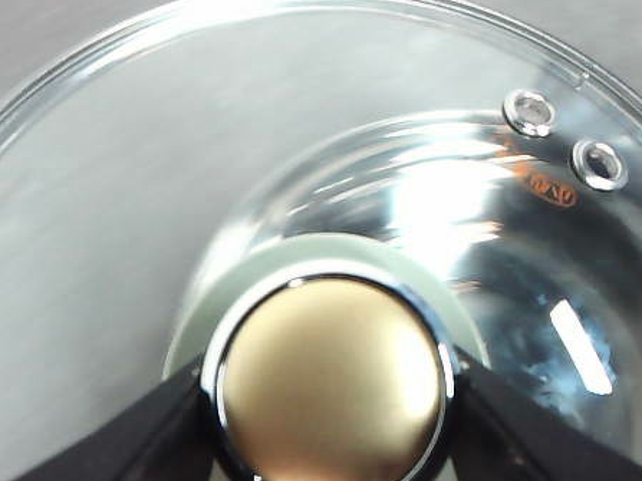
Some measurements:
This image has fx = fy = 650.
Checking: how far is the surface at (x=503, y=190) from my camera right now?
18.1 cm
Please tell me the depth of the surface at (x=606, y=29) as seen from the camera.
49.7 cm
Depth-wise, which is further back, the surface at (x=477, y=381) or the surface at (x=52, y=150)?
The surface at (x=52, y=150)
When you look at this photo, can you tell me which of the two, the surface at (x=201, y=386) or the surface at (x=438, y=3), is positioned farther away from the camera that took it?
The surface at (x=438, y=3)
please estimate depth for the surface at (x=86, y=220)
45.3 cm
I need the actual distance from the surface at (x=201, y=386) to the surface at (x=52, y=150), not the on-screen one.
37.6 cm
